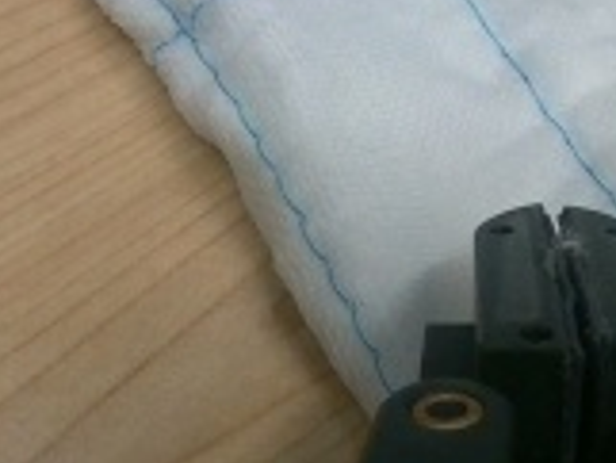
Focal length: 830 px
Input: Tell me the distance from the viewpoint to the spot at pixel (70, 66). No need to be exact.
Output: 0.14 m
Input: Tell me: the spot at pixel (162, 338) or the spot at pixel (564, 373), which is nearer the camera?
Output: The spot at pixel (564, 373)
Input: What's the depth to the spot at pixel (28, 422)? No need to be exact.
Output: 0.11 m
Input: How far away from the viewer does the spot at pixel (9, 231) sit? No need to be exact.
Output: 0.12 m
Input: The spot at pixel (9, 231) to the spot at pixel (223, 441), how far? No need to be exact.
Output: 0.04 m
Input: How far does the camera sit from the spot at pixel (606, 109)? No need to be exact.
Output: 0.12 m
Input: Quick check: how far is the spot at pixel (28, 422) from the spot at pixel (564, 373)? No need to be exact.
Output: 0.07 m
